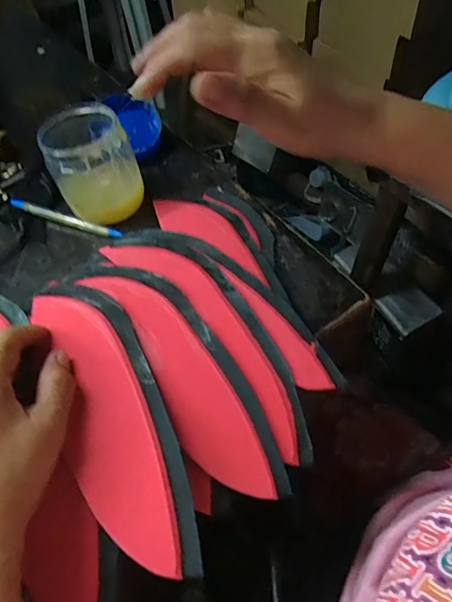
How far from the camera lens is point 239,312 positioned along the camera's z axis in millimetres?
324

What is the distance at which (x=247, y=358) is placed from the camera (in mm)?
306

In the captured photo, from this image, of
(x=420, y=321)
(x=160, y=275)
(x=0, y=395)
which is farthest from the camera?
(x=420, y=321)

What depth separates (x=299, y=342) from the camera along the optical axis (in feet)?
1.045

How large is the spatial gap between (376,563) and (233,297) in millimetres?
204

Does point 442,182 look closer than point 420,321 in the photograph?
Yes

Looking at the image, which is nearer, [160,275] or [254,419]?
[254,419]

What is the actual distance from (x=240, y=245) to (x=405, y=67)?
2.010ft

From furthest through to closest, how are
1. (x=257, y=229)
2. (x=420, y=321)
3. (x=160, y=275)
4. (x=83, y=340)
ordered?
(x=420, y=321), (x=257, y=229), (x=160, y=275), (x=83, y=340)

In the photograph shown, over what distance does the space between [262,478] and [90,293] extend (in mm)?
178

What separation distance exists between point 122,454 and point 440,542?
203 millimetres

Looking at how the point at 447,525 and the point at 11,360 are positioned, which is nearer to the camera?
the point at 11,360

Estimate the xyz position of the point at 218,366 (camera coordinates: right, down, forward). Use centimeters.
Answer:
(-0.5, 4.4, 29.8)

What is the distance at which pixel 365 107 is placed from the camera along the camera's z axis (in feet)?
0.869

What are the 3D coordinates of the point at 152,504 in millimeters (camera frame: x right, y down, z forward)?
(-41, 113, 246)

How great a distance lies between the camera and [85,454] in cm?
25.6

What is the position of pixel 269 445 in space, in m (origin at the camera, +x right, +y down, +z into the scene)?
(0.028, 0.092, 0.282)

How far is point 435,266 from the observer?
0.972m

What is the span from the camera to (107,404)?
27.1 centimetres

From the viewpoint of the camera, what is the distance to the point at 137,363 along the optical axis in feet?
0.940

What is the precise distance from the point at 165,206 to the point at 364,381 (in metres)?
0.770

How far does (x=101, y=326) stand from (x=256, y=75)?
186 millimetres

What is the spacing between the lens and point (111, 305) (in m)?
0.319
